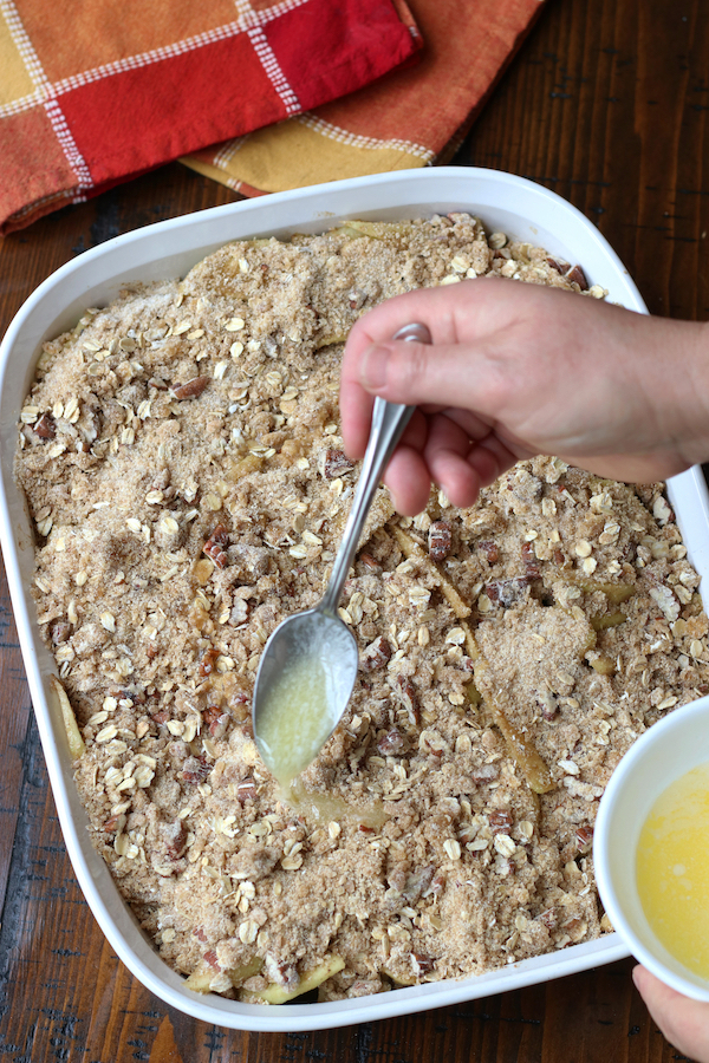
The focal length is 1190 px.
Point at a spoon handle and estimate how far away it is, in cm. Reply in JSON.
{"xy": [370, 475], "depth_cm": 37.4}
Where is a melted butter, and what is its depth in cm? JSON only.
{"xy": [298, 716], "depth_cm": 40.4}
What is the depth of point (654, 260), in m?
0.497
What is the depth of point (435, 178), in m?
0.450
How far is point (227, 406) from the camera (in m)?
0.441
